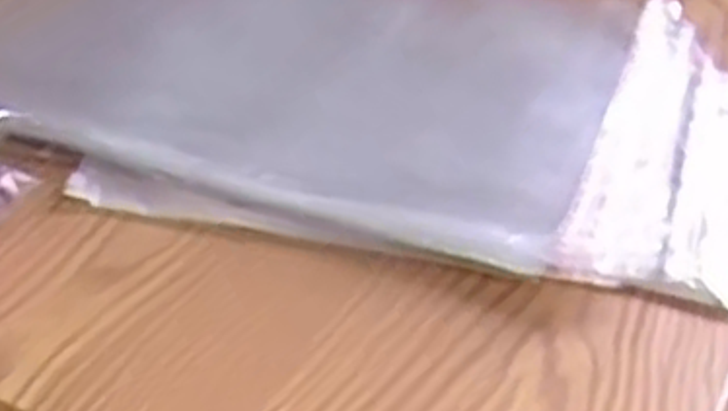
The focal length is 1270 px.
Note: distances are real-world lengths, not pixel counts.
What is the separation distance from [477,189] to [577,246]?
0.202ft

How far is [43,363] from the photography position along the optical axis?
0.529 m

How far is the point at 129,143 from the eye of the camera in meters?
0.643

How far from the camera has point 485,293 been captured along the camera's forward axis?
60.2 cm

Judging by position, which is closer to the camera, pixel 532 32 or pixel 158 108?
pixel 158 108

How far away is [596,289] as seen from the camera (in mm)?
586

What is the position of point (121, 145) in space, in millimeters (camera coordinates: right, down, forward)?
(-124, -31, 642)

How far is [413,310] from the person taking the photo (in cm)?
58.4

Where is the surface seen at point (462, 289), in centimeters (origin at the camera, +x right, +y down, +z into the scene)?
(4.6, 3.9, 60.2)

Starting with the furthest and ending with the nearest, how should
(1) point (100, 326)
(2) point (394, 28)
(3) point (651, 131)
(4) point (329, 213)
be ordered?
(2) point (394, 28) → (3) point (651, 131) → (4) point (329, 213) → (1) point (100, 326)

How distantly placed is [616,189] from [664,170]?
0.039m

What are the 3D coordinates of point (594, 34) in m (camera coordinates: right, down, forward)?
(0.138, -0.103, 0.777)

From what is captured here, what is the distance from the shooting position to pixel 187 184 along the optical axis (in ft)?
2.074

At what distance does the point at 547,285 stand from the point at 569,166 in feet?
0.319

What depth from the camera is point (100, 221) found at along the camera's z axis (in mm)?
610

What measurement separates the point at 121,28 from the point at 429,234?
0.238 m

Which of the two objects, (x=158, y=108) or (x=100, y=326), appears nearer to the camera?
(x=100, y=326)

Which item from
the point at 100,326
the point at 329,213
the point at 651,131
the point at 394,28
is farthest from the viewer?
the point at 394,28

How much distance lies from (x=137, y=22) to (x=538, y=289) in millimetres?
294

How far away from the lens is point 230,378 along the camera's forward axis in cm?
54.4

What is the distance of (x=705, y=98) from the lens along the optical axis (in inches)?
29.33

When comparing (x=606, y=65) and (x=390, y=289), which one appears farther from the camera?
(x=606, y=65)

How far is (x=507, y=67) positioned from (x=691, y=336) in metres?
0.216
